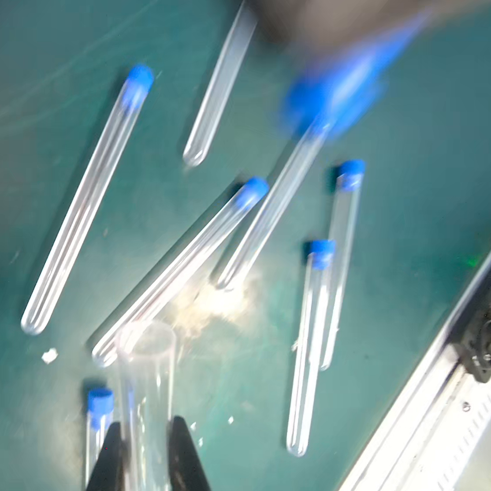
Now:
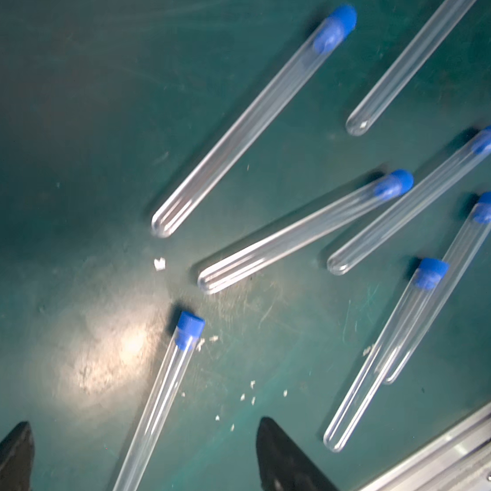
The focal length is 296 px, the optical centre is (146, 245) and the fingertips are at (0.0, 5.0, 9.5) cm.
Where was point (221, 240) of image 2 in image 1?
[106, 306]
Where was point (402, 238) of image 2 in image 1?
[284, 230]
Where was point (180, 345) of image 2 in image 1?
[96, 427]
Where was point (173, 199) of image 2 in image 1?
[38, 290]
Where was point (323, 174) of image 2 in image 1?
[183, 206]
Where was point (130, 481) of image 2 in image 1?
out of view
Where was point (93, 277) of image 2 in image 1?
out of view
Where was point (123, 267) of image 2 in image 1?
[11, 375]
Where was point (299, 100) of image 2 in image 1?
[131, 154]
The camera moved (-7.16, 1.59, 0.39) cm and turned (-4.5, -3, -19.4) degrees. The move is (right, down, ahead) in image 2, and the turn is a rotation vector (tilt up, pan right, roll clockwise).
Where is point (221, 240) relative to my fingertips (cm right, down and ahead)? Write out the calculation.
Same point in image 1: (106, 306)
Lens distortion: small
Corrected for the turn = (106, 306) rotated by (4.5, 3, 19.4) degrees = (108, 268)
Parallax in x = 108 - 221 = -113 px
Pixels from centre = 108 - 146 = -38 px
Depth = (focal length * move right - pixels from centre * move ahead) / parallax = (296 * (-7.16) - (-38) * 0.39) / (-113) = (-2119.36 - (-14.82)) / (-113) = -2104.54 / (-113) = 18.6 cm
Right of the camera = (x - centre x) * depth / focal length = (221 - 146) * 18.6 / 296 = 4.7 cm
Down from the camera = (y - centre y) * depth / focal length = (240 - 245) * 18.6 / 296 = -0.3 cm
From the fingertips = (right, down, depth) - fingertips = (4.7, -0.3, 18.6) - (0.0, 5.0, 9.5) = (4.7, -5.3, 9.1) cm
Is that point where the fingertips would close? no
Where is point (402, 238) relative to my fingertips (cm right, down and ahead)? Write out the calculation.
Same point in image 1: (284, 230)
Lens distortion: small
Corrected for the turn = (284, 230) rotated by (4.5, 3, 19.4) degrees = (304, 257)
Parallax in x = 304 - 402 = -98 px
Pixels from centre = 304 - 146 = 158 px
Depth = (focal length * move right - pixels from centre * move ahead) / parallax = (296 * (-7.16) - 158 * 0.39) / (-98) = (-2119.36 - 61.62) / (-98) = -2180.98 / (-98) = 22.3 cm
Right of the camera = (x - centre x) * depth / focal length = (402 - 146) * 22.3 / 296 = 19.3 cm
Down from the camera = (y - centre y) * depth / focal length = (238 - 245) * 22.3 / 296 = -0.5 cm
From the fingertips = (right, down, depth) - fingertips = (19.3, -0.5, 22.3) - (0.0, 5.0, 9.5) = (19.3, -5.5, 12.8) cm
Is that point where the fingertips would close? no
